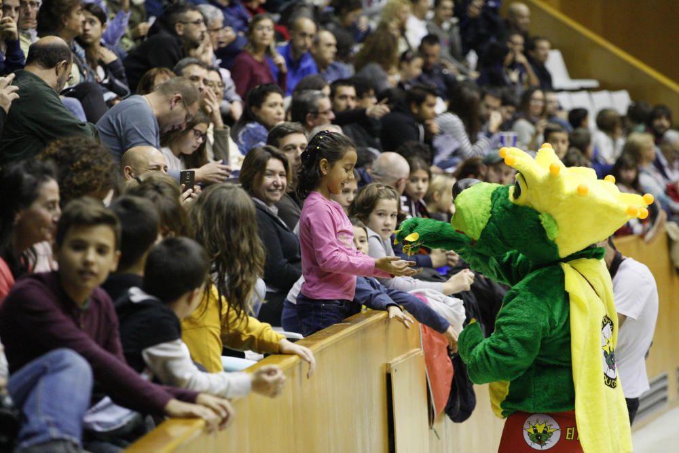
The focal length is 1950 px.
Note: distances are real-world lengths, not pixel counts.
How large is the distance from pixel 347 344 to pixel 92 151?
1853mm

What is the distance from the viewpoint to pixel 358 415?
8.31 m

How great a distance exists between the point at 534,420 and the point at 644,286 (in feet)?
10.3

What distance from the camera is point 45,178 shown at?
5848 millimetres

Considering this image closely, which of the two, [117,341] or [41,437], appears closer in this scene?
[41,437]

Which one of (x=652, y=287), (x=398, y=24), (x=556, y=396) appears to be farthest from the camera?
(x=398, y=24)

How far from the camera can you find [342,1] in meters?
21.2

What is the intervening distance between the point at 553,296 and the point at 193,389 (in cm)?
219

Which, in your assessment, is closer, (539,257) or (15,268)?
(15,268)

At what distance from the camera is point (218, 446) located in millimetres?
5666

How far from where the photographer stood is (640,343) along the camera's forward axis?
36.1 ft

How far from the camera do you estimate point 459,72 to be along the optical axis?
75.9ft

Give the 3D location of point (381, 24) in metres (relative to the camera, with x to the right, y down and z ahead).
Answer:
(0.41, -2.00, 19.24)

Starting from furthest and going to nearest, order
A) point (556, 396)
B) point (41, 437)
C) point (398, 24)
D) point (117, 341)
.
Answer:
point (398, 24), point (556, 396), point (117, 341), point (41, 437)

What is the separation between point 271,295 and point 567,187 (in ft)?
10.5

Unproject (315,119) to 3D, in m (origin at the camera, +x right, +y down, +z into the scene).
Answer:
(-0.17, -0.73, 13.34)

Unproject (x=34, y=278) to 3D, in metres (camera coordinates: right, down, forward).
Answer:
(-0.81, 0.14, 5.18)

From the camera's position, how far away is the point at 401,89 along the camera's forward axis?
17.0 meters

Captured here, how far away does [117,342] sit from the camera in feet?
17.8

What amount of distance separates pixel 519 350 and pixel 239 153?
5.84 m

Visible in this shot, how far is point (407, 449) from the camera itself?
925 cm

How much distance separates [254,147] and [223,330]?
11.5 ft
